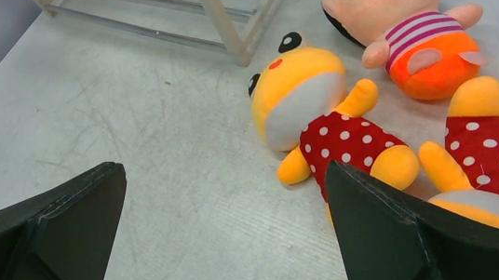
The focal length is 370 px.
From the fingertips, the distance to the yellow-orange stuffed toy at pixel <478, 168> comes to 23.5 cm.
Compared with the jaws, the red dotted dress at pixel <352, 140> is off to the right.
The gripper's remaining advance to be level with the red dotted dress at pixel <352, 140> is 11.1 cm.
